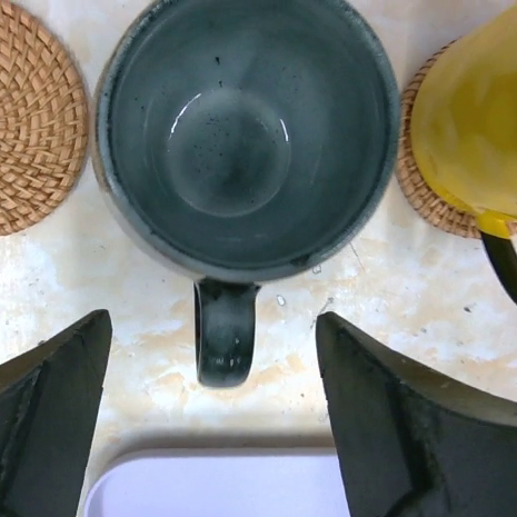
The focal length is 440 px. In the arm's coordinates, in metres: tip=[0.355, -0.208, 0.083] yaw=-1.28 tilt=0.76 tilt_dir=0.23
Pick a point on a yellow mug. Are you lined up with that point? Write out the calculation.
Yellow mug: pixel (486, 119)
Where the gripper would land if lowered vertically: (214, 323)
Gap right in the image: about 0.089 m
Gap up in the image: about 0.067 m
Image right, in the arm's axes = (cos(yaw), sin(yaw)) = (cos(-1.28), sin(-1.28)) = (0.287, -0.958)
Image up, in the arm's axes = (-sin(yaw), cos(yaw)) = (0.958, 0.287)
Move = gap right * image right + gap up * image up = 0.089 * (0.287, -0.958) + 0.067 * (0.958, 0.287) = (0.090, -0.066) m
Target = tip + move = (0.355, -0.208) + (0.090, -0.066) = (0.445, -0.274) m
Distance to move = sqrt(0.090^2 + (-0.066)^2) = 0.112 m
Lined up (within 0.02 m)? 0.112 >= 0.02, so no
